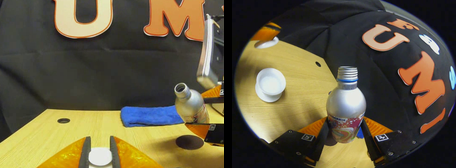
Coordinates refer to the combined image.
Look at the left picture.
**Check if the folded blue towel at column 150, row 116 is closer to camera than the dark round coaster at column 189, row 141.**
No

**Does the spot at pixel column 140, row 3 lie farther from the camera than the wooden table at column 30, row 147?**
Yes

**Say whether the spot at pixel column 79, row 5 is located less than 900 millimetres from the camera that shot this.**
Yes

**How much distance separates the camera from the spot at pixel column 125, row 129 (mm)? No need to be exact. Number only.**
497

